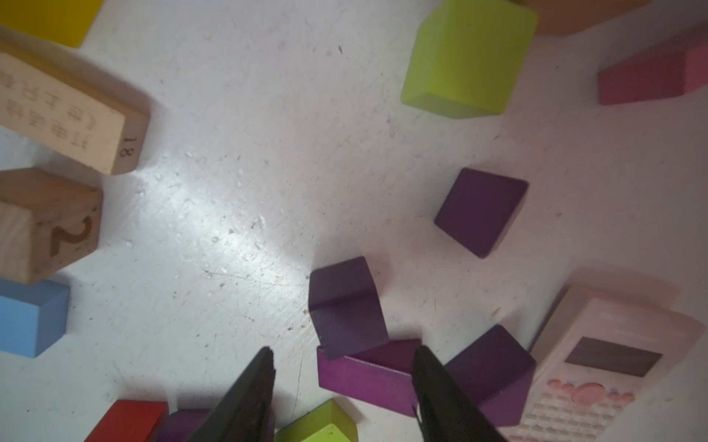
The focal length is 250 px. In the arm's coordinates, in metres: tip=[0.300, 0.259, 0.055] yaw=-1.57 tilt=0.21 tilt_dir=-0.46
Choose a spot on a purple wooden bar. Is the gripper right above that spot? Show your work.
Purple wooden bar: pixel (364, 378)
Where the gripper would land: (340, 332)
Offset right in the image ≈ 0.016 m
Offset up in the image ≈ -0.045 m
Image right, in the arm's axes = (cos(yaw), sin(yaw)) = (cos(-1.57), sin(-1.57)) = (0.001, -1.000)
Image up, in the arm's axes = (-sin(yaw), cos(yaw)) = (1.000, 0.001)
Move = offset right × image right + offset up × image up = 0.016 × (0.001, -1.000) + (-0.045) × (1.000, 0.001) = (-0.045, -0.016) m
Goal = tip + move = (0.300, 0.259) + (-0.045, -0.016) = (0.255, 0.243) m
Distance to move = √((-0.045)² + (-0.016)²) = 0.048 m
Lined up (within 0.02 m)? 0.048 ≥ 0.02, so no
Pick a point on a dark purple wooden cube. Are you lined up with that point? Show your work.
Dark purple wooden cube: pixel (344, 306)
Where the gripper would land: (340, 332)
Offset right in the image ≈ 0.002 m
Offset up in the image ≈ 0.013 m
Image right, in the arm's axes = (cos(yaw), sin(yaw)) = (cos(-1.57), sin(-1.57)) = (0.001, -1.000)
Image up, in the arm's axes = (-sin(yaw), cos(yaw)) = (1.000, 0.001)
Move = offset right × image right + offset up × image up = 0.002 × (0.001, -1.000) + 0.013 × (1.000, 0.001) = (0.013, -0.002) m
Goal = tip + move = (0.300, 0.259) + (0.013, -0.002) = (0.313, 0.257) m
Distance to move = √(0.013² + (-0.002)²) = 0.013 m
Lined up (within 0.02 m)? 0.013 < 0.02, so yes
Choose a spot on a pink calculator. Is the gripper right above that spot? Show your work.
Pink calculator: pixel (612, 356)
Where the gripper would land: (340, 332)
Offset right in the image ≈ 0.166 m
Offset up in the image ≈ -0.038 m
Image right, in the arm's axes = (cos(yaw), sin(yaw)) = (cos(-1.57), sin(-1.57)) = (0.001, -1.000)
Image up, in the arm's axes = (-sin(yaw), cos(yaw)) = (1.000, 0.001)
Move = offset right × image right + offset up × image up = 0.166 × (0.001, -1.000) + (-0.038) × (1.000, 0.001) = (-0.038, -0.166) m
Goal = tip + move = (0.300, 0.259) + (-0.038, -0.166) = (0.262, 0.093) m
Distance to move = √((-0.038)² + (-0.166)²) = 0.170 m
Lined up (within 0.02 m)? 0.170 ≥ 0.02, so no
